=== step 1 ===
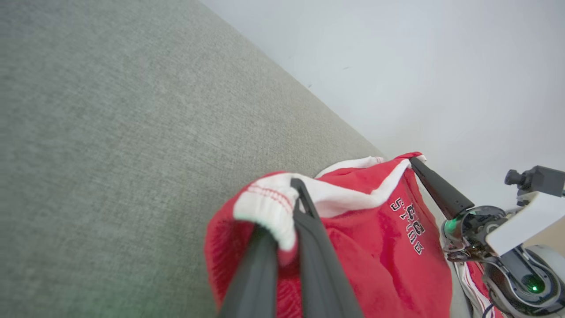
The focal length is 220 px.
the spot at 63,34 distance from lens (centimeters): 10.1
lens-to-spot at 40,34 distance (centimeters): 9.4
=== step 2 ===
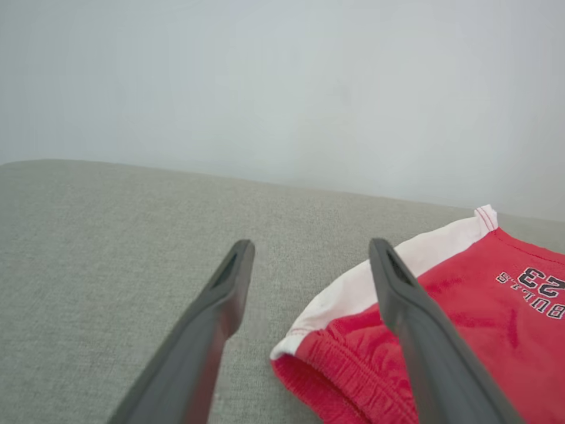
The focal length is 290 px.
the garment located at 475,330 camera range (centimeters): 19.0
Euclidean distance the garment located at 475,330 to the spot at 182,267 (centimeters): 21.7
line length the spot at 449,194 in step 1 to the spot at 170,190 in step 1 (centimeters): 26.7
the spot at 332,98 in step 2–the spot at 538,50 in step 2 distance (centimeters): 39.1
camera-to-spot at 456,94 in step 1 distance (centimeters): 56.2
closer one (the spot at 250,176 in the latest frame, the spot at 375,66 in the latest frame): spot at 375,66 in the latest frame
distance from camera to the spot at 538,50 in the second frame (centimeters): 47.4
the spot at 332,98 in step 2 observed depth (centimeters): 53.7
